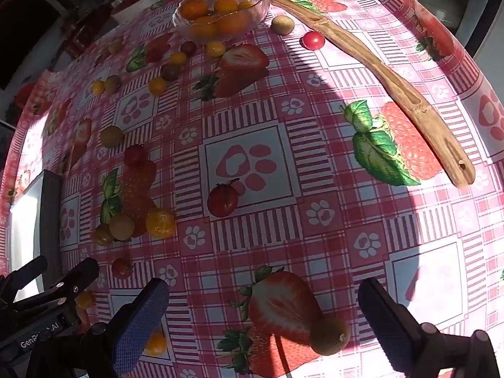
If the red tomato at (222,201) is going to bump into the kiwi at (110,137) by moving sideways, it has to move which way in the picture, left or right?
Answer:
Left.
After a horizontal flip of the picture, which one should I tell a viewer is the rightmost, the red tomato at (222,201) or the kiwi?
Answer:
The kiwi.
